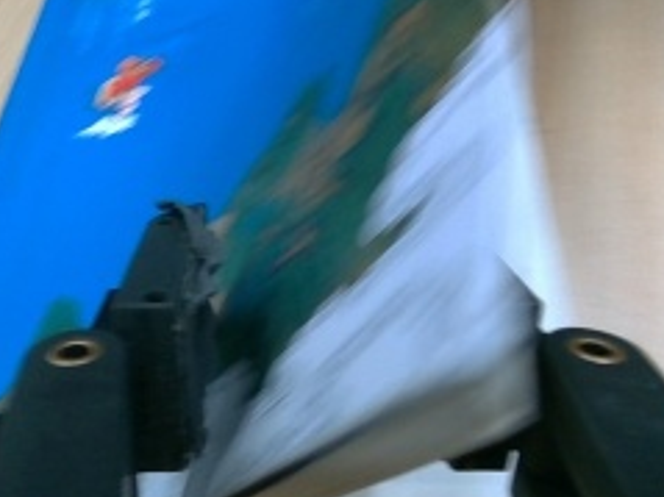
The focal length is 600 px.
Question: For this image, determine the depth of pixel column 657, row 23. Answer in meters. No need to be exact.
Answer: 0.24 m

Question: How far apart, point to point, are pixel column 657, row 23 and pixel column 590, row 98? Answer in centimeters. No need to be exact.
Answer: 5 cm

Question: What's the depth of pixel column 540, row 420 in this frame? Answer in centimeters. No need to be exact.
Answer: 8 cm

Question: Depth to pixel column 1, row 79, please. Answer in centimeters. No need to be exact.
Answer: 24 cm

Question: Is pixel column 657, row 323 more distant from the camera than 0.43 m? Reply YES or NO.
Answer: NO

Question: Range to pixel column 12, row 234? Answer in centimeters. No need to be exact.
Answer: 19 cm

